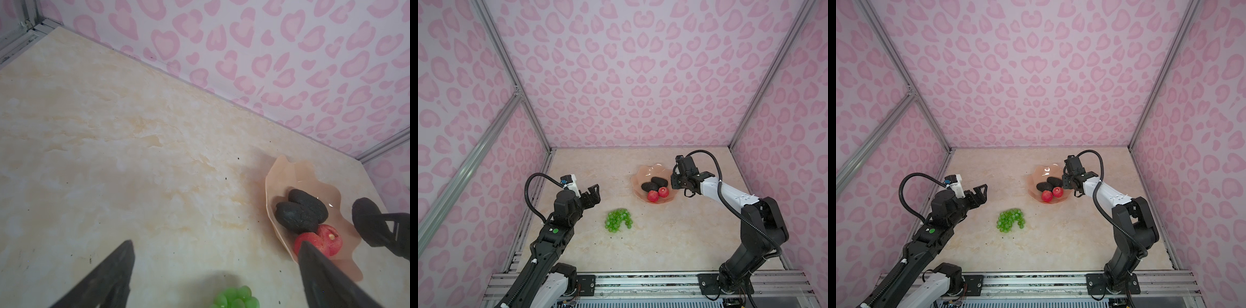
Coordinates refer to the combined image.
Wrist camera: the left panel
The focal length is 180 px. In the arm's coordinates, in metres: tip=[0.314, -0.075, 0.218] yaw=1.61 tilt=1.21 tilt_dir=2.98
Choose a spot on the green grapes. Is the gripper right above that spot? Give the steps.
Green grapes: at (234, 297)
Spot straight below the gripper: (142, 287)
Offset right in the image ≈ 0.116 m
Offset up in the image ≈ -0.011 m
Image right, in the arm's axes = (cos(yaw), sin(yaw)) = (cos(1.61), sin(1.61)) = (-0.039, 0.999)
Image up, in the arm's axes = (-sin(yaw), cos(yaw)) = (-0.999, -0.039)
Move = offset right * image right + offset up * image up = 0.116 * (-0.039, 0.999) + (-0.011) * (-0.999, -0.039) = (0.006, 0.116) m
Target = tip + move = (0.314, -0.075) + (0.006, 0.116) = (0.320, 0.041) m
Distance to move = sqrt(0.006^2 + 0.116^2) = 0.116 m
Lined up (within 0.02 m)? 0.116 >= 0.02, so no
